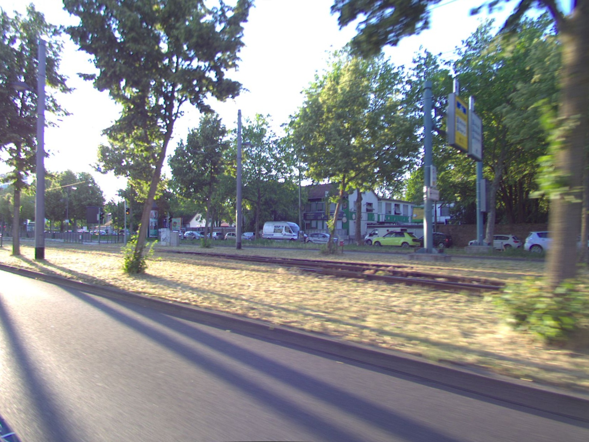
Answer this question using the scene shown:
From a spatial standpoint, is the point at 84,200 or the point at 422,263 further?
the point at 84,200

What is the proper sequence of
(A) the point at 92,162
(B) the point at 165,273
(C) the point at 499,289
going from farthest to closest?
(A) the point at 92,162
(B) the point at 165,273
(C) the point at 499,289

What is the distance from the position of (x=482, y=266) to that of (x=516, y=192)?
38152 mm

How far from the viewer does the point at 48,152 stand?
15708mm

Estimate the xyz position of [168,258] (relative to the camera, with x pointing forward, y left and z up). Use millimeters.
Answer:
(16076, 5633, -1633)

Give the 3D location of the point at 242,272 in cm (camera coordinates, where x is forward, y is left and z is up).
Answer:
(1088, 156, -150)

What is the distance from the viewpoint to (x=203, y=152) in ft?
75.9

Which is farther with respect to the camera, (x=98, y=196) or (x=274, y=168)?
(x=98, y=196)

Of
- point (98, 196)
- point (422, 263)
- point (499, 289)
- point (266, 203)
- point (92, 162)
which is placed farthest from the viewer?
point (98, 196)

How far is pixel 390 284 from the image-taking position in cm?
970

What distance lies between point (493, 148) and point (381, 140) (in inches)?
544

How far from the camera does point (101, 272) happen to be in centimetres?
1090

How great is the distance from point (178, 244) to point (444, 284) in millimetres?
22110

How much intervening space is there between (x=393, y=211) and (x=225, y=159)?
51127 mm

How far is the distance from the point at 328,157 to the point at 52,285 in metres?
13.8

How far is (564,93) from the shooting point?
164 inches

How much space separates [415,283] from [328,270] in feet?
9.13

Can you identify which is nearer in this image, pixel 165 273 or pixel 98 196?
pixel 165 273

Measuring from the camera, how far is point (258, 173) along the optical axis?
4404cm

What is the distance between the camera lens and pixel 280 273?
1054 centimetres

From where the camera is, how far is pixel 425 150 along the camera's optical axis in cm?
1582

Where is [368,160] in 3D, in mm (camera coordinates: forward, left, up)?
(17920, -3530, 2834)

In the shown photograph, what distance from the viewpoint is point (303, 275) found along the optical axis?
11254 mm
